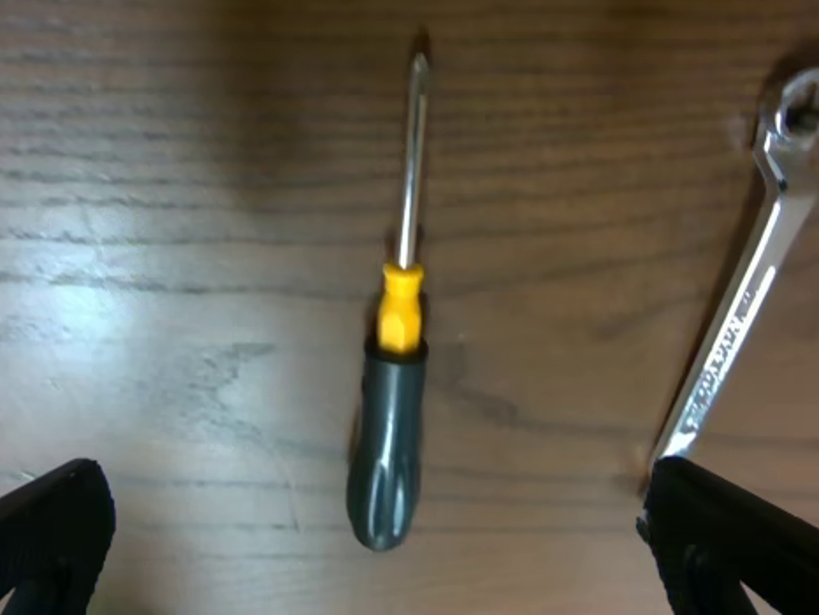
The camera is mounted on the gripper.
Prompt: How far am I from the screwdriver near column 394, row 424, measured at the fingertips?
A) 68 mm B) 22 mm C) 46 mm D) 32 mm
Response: A)

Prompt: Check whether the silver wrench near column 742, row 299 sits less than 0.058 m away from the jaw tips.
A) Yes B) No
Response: B)

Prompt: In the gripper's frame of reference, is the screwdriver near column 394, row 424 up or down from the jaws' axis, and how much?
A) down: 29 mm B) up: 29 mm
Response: A)

